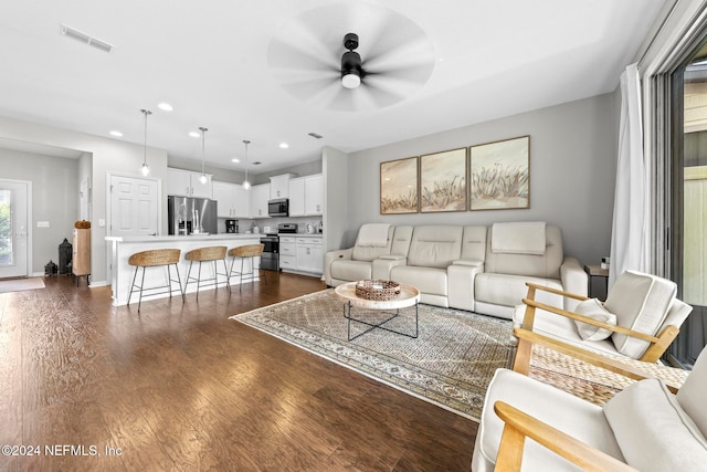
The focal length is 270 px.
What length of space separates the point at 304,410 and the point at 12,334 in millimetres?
3100

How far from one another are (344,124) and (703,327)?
4.11m

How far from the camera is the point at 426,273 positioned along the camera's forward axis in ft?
11.5

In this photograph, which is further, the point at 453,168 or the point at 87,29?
the point at 453,168

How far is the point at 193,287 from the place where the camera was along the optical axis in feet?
14.1

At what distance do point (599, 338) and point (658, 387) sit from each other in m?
0.89

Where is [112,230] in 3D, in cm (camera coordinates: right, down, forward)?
(-434, -10, 477)

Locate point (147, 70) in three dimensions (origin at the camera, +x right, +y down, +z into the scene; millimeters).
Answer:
(-2056, -1654, 2650)

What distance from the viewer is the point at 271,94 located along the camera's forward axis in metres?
3.14

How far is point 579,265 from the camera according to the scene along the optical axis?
292 centimetres

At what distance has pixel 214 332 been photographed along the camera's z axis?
104 inches

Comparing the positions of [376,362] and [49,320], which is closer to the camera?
[376,362]

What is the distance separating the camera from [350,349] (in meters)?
2.25

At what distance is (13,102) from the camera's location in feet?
11.0

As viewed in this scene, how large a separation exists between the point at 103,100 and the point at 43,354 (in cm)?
291

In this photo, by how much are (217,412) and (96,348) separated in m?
1.58

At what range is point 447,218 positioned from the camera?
4.39 metres

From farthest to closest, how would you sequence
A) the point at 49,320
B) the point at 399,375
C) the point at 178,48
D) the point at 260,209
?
1. the point at 260,209
2. the point at 49,320
3. the point at 178,48
4. the point at 399,375

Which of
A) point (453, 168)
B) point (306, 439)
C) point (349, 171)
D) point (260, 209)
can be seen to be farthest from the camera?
point (260, 209)

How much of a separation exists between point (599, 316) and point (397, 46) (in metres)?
2.28

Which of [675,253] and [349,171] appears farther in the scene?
[349,171]

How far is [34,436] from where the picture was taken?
1.33m

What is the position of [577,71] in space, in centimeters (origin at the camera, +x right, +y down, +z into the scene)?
(226, -166, 268)
